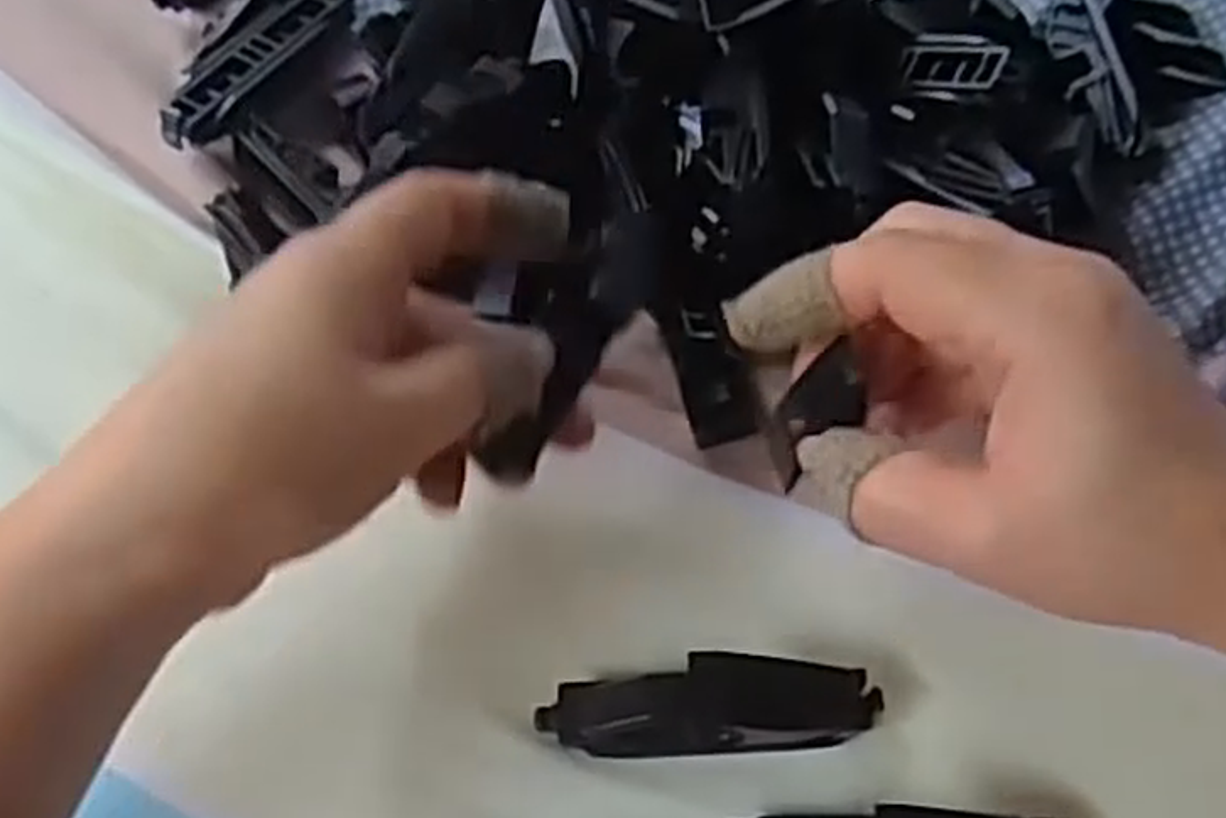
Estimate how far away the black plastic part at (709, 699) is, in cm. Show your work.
Endpoints: (534, 715), (881, 695)
Physical span ≈ 8.4 cm
Span in the image = √((881 − 534)² + (715 − 695)²) = 348 px
Focal length ≈ 1280 px
Distance from the camera = focal length × physical span ÷ span in the image = 1280 × 8.4 ÷ 348 = 30.9 cm
